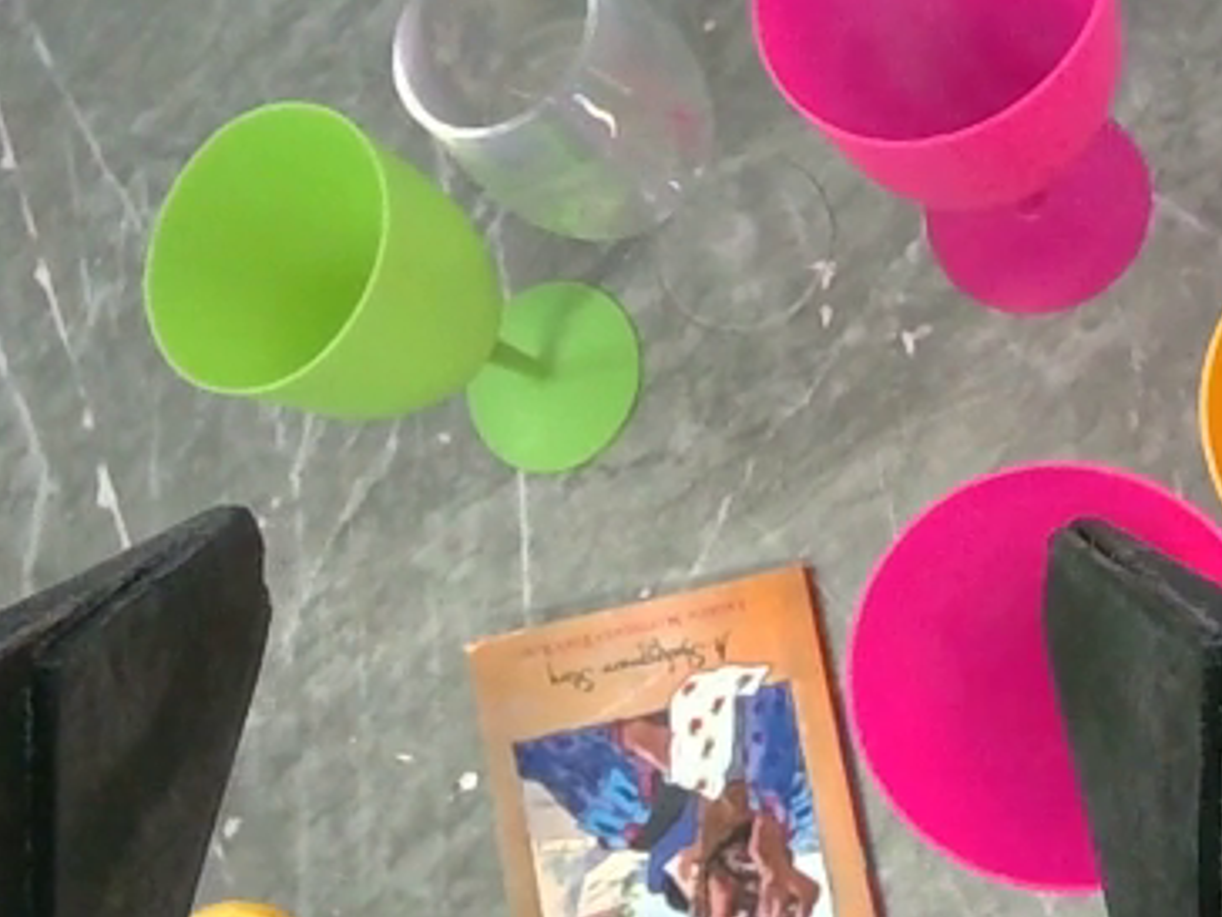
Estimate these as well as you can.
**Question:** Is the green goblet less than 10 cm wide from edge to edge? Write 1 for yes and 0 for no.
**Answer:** 1

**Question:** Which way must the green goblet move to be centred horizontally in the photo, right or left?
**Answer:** Right

